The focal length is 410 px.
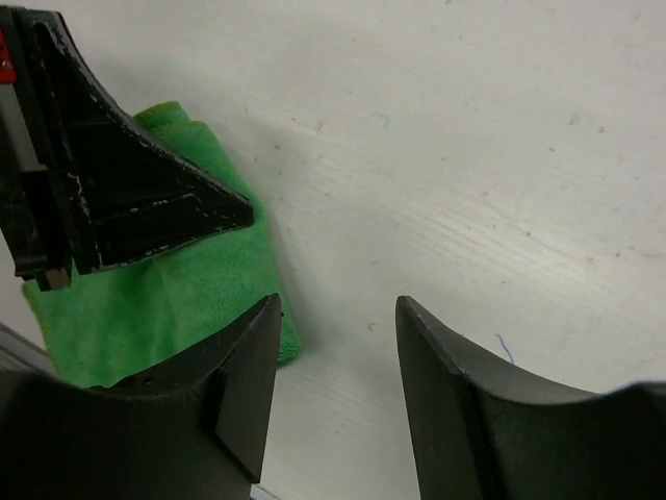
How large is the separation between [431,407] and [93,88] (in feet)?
0.517

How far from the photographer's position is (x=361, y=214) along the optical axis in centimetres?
24.1

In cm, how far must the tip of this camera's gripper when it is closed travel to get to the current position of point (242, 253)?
7.9

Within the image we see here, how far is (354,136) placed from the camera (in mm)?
245

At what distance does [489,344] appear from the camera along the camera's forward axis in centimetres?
22.3

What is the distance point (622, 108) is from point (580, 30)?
51mm

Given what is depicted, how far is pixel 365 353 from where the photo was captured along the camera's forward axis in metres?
0.235

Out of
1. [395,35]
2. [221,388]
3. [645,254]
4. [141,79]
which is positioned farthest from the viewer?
[141,79]

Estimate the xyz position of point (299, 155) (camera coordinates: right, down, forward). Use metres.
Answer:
(-0.026, -0.062, 0.250)

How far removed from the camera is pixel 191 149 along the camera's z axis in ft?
0.709

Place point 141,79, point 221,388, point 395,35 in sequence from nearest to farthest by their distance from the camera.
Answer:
point 221,388
point 395,35
point 141,79

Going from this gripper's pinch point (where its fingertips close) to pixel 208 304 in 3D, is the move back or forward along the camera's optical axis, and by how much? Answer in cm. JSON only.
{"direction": "forward", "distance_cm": 4.8}

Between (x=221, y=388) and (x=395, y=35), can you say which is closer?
(x=221, y=388)

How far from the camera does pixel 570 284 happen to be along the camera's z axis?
0.218 metres

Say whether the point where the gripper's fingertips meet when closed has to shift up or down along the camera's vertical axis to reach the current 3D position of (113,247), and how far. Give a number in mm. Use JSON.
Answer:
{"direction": "up", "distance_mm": 22}

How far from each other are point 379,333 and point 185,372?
0.541ft

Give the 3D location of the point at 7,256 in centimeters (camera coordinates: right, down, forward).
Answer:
(-23.3, 0.0, 28.3)

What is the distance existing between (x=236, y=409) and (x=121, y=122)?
12.9 centimetres

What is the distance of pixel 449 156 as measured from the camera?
0.234m

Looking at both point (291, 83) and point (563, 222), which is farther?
point (291, 83)

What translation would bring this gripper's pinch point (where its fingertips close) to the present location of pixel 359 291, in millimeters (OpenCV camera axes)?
(12, 2, 89)

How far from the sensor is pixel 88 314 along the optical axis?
23.6 centimetres

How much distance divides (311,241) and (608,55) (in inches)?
7.67

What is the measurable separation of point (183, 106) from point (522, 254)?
22.9cm

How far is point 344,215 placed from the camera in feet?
0.796

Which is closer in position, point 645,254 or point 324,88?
point 645,254

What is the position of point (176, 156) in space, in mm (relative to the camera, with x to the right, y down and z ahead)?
(-75, -45, 186)
